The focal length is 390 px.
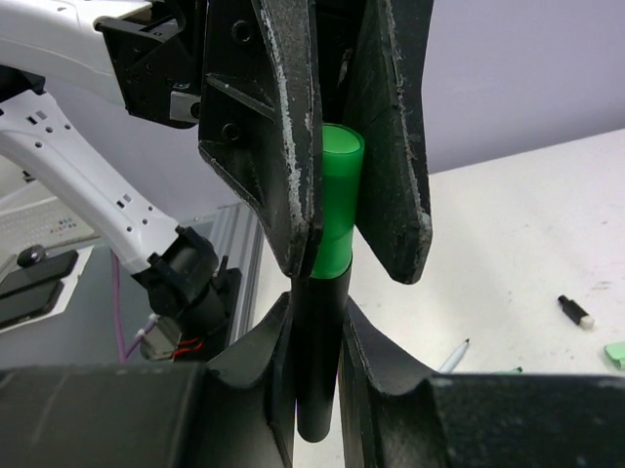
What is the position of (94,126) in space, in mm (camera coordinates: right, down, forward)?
(-379, -191, 638)

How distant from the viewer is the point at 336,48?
0.352 ft

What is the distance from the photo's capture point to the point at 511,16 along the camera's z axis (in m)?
0.55

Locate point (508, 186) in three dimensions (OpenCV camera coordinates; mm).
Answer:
(281, -80, 572)

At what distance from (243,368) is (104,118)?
2.261 ft

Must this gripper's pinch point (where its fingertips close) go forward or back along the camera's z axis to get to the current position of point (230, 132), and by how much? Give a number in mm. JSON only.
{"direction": "back", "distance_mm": 36}

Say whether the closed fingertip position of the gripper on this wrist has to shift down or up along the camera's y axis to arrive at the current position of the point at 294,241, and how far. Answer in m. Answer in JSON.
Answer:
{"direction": "up", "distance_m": 0.018}

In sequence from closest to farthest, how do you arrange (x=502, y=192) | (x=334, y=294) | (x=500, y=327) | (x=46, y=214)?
1. (x=334, y=294)
2. (x=500, y=327)
3. (x=502, y=192)
4. (x=46, y=214)

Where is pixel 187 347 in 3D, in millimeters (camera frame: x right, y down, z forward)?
(-171, 138, 490)

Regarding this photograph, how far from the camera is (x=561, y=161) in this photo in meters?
0.58

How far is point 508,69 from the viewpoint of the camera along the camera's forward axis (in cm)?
60.0

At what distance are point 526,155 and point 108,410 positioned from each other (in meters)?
0.70

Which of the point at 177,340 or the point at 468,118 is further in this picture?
the point at 468,118

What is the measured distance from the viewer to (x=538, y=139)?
68.0cm

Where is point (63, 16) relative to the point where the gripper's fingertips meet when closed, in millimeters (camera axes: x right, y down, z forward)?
(-146, -147, 69)

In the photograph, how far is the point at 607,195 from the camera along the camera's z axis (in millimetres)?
504

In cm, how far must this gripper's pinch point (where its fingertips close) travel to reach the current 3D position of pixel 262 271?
44.3

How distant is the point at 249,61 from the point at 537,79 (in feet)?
2.17

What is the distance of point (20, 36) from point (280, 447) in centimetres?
30.3

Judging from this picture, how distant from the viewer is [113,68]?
216 mm

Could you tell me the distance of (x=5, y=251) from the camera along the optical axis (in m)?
0.81

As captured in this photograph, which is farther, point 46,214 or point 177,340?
point 46,214

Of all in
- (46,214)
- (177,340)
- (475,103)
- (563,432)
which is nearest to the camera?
(563,432)

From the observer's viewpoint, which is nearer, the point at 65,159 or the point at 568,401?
the point at 568,401

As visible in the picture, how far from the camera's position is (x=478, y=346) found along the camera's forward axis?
0.40 meters

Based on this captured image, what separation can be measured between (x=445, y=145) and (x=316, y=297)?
25.97 inches

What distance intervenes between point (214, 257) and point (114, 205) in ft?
0.41
